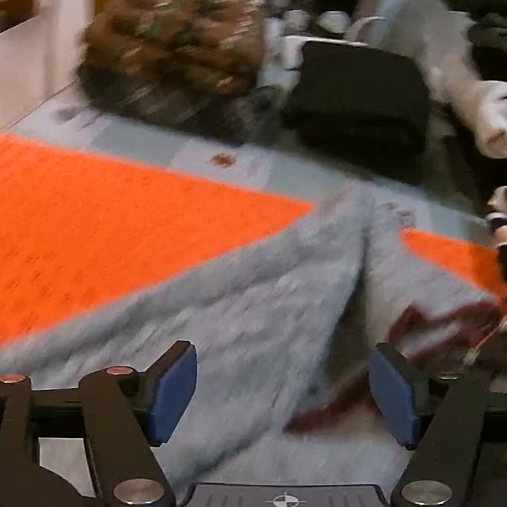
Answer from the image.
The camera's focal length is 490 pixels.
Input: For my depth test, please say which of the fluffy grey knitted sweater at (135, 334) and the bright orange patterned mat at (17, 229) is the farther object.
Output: bright orange patterned mat
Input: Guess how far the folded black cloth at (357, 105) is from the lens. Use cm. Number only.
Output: 54
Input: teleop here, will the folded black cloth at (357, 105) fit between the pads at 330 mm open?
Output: yes
